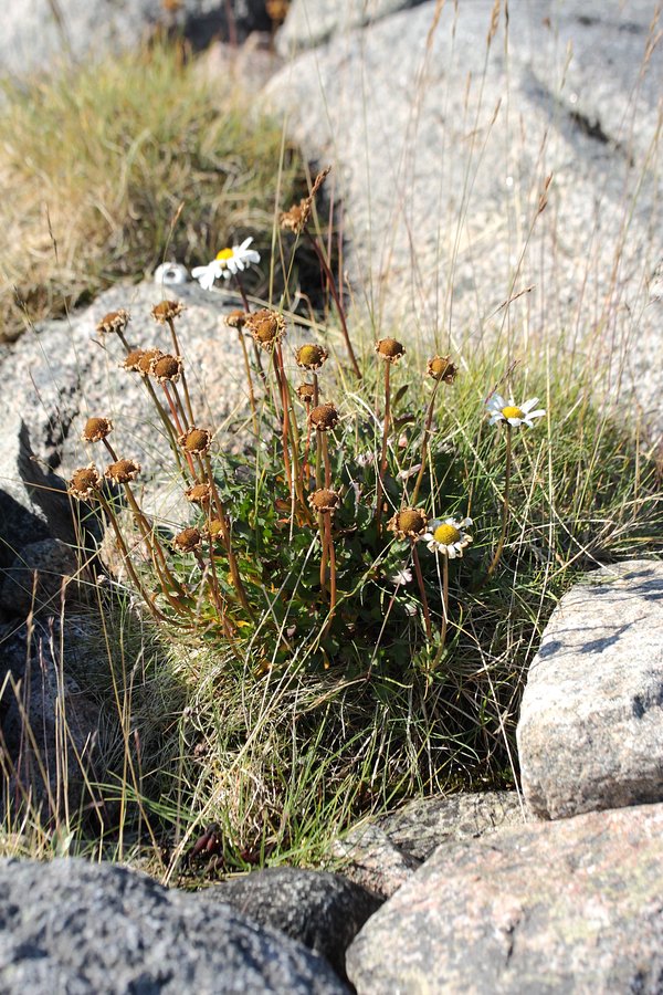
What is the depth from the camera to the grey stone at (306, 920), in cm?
185.5
